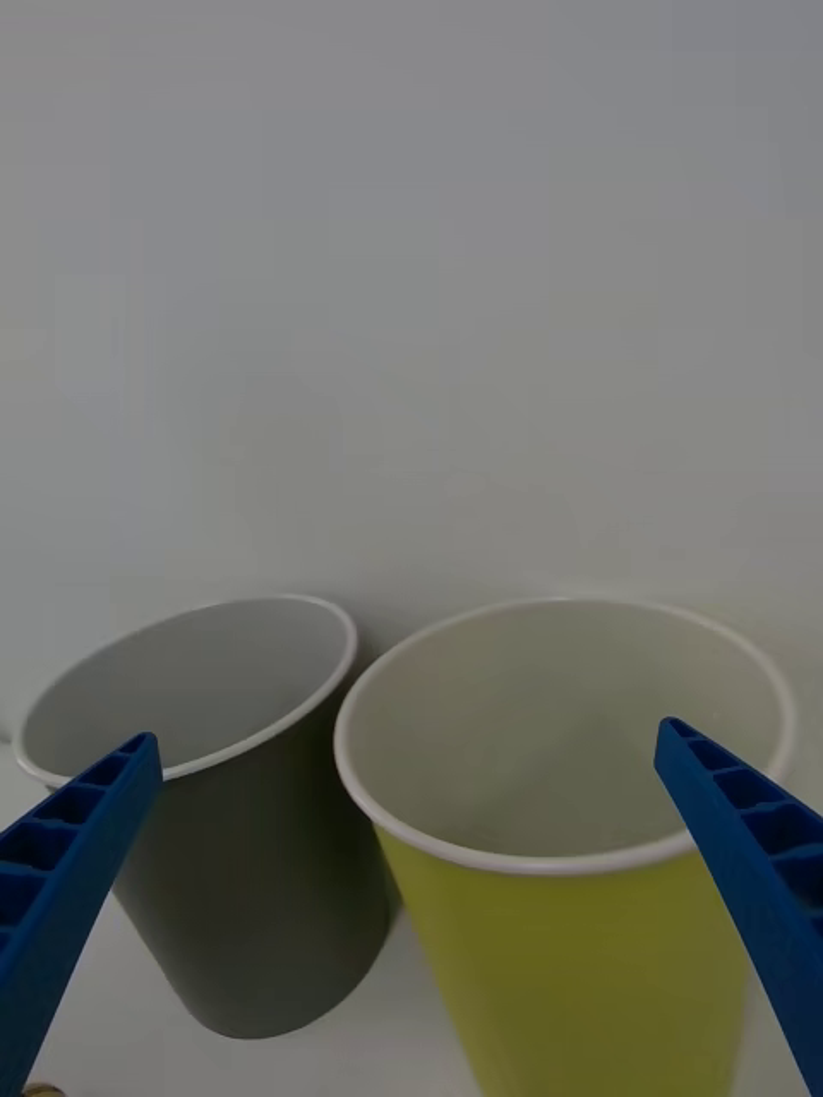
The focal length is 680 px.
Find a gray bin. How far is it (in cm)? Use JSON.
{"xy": [240, 857], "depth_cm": 35.6}
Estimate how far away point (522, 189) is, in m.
0.352
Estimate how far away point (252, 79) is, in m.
0.402
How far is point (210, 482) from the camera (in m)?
0.527
